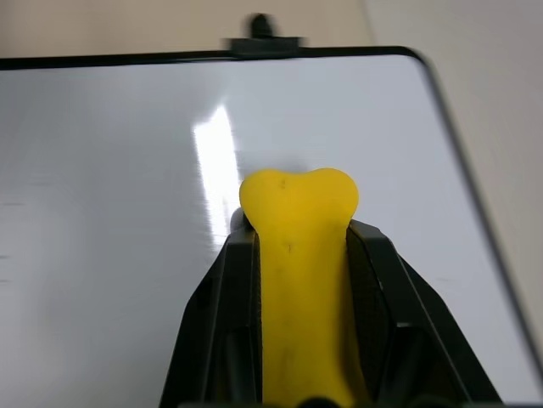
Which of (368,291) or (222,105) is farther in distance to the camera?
(222,105)

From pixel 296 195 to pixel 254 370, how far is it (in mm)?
47

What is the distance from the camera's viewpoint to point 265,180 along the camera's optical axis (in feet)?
0.315

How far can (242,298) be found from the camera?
0.065 meters

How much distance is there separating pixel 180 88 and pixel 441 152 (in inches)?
4.24

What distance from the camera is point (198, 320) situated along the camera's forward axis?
0.063 m

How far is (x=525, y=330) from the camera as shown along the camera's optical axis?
11.3 centimetres

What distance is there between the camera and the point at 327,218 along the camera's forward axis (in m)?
0.094

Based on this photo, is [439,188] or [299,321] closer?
[299,321]

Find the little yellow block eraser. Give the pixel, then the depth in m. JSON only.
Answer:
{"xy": [298, 280], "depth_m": 0.088}

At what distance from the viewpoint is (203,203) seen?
0.121m

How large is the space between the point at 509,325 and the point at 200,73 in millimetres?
145

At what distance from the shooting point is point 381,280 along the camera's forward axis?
70 mm

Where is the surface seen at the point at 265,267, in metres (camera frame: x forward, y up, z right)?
(0.088, -0.017, -0.001)

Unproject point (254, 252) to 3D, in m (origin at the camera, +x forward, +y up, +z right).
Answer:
(0.082, -0.012, -0.003)

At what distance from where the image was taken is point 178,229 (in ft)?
0.382

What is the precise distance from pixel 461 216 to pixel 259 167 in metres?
0.078

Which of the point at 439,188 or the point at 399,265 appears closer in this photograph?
the point at 399,265
